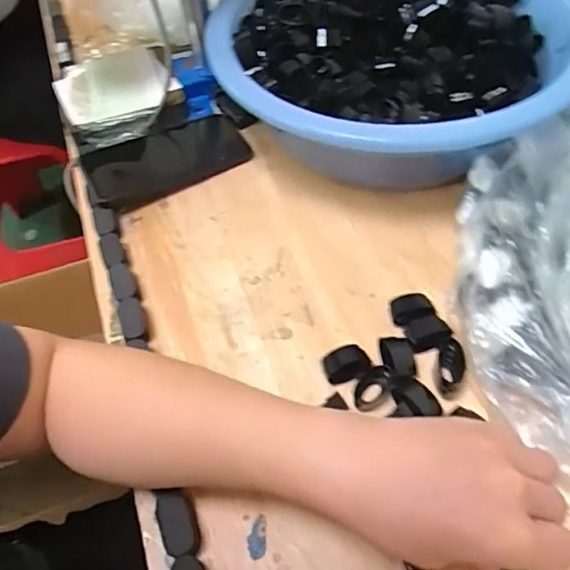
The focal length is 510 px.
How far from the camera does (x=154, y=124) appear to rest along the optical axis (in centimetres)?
52.4

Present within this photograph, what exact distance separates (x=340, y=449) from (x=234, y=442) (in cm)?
5.5

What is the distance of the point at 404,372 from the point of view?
37.0 centimetres

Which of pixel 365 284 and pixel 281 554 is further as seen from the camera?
pixel 365 284

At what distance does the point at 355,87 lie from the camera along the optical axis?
18.78 inches

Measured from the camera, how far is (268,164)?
51.2 centimetres

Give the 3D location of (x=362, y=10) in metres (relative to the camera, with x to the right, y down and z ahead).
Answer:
(0.083, -0.295, 0.527)

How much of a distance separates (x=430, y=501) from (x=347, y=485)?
0.123 ft

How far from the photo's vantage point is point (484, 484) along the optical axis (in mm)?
242

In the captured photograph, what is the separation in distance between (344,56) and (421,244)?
233mm

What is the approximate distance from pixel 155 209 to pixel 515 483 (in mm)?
369

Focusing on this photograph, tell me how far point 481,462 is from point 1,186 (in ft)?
5.167

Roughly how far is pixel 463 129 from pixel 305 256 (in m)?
0.164

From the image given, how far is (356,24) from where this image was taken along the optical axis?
53.4 cm

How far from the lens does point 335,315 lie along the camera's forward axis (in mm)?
410

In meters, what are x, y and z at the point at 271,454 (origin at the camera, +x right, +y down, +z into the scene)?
(-0.007, 0.083, 0.266)

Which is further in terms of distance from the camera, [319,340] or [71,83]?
[71,83]

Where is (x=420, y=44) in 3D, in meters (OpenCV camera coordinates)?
(0.146, -0.260, 0.533)

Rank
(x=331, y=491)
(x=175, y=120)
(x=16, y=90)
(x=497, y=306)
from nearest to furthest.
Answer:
(x=331, y=491) < (x=497, y=306) < (x=175, y=120) < (x=16, y=90)

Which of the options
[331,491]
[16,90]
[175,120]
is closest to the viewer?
[331,491]

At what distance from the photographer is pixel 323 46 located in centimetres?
52.3

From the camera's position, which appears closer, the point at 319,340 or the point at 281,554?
the point at 281,554

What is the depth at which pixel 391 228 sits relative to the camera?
1.493 feet
